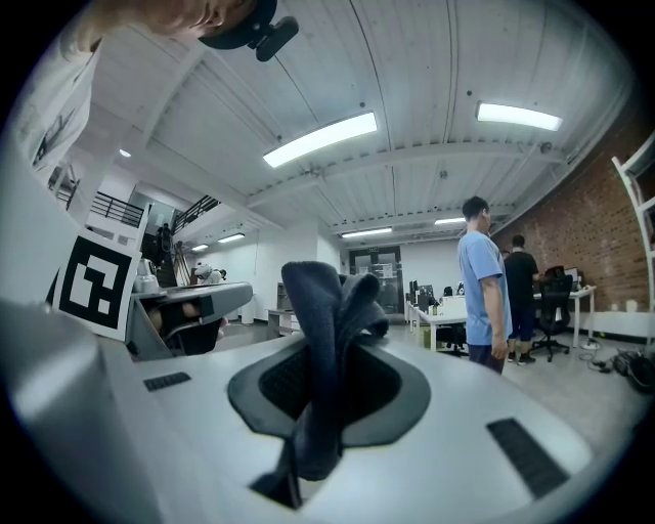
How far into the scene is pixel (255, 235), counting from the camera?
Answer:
About 422 cm.
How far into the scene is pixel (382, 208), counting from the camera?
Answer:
About 326 cm.
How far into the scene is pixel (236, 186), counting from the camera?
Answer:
About 238 cm.
